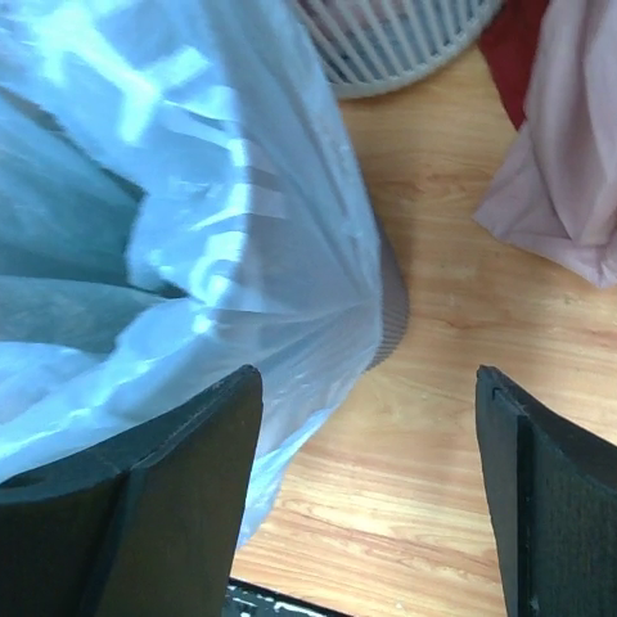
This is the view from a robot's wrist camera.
Question: bag visible?
Answer: Yes

